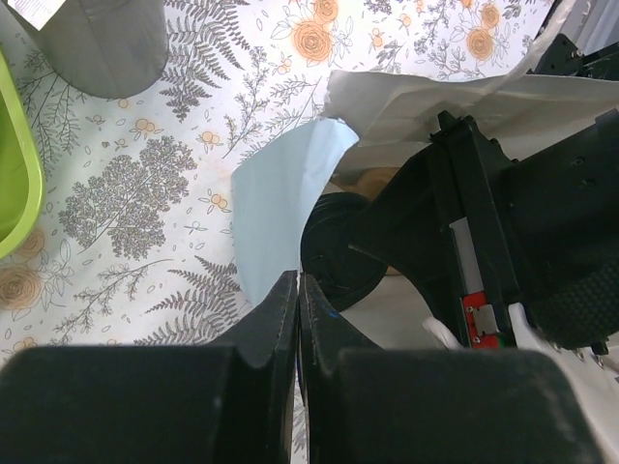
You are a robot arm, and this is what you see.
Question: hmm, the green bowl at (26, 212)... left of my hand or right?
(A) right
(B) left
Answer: (B) left

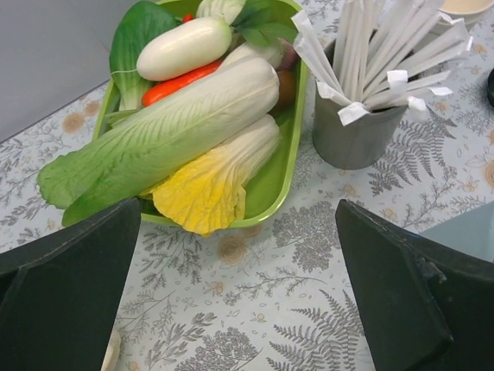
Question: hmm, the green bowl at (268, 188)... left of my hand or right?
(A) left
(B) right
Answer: (B) right

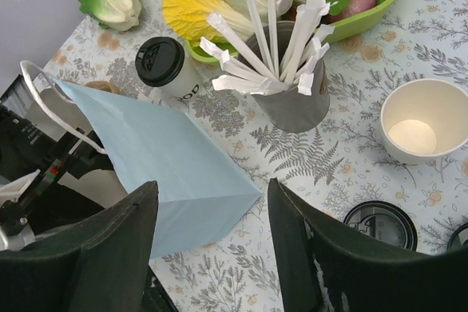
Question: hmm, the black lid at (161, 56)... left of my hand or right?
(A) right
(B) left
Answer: (B) left

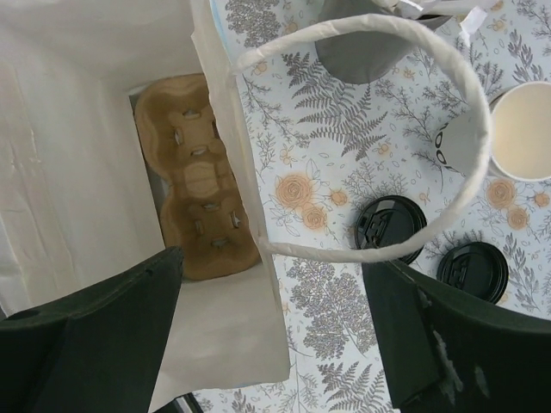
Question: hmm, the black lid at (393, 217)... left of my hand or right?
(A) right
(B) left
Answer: (A) right

